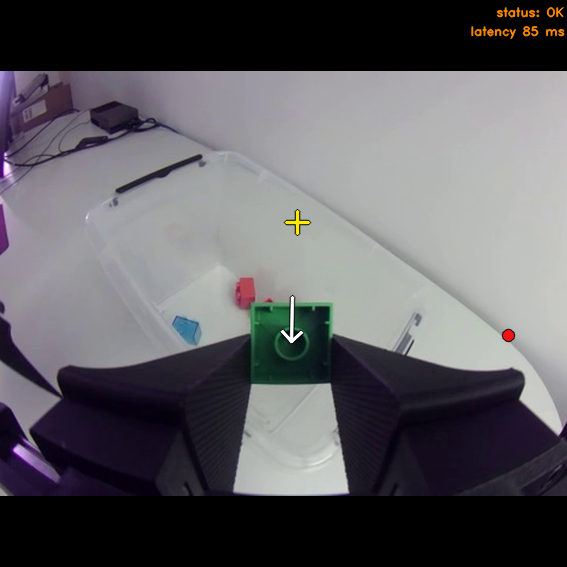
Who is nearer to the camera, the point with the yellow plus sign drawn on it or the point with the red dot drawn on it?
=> The point with the yellow plus sign drawn on it, I think.
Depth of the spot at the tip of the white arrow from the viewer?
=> I'd estimate 4.1 inches.
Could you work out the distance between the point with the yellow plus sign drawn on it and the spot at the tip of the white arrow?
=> They're about 7.4 inches apart.
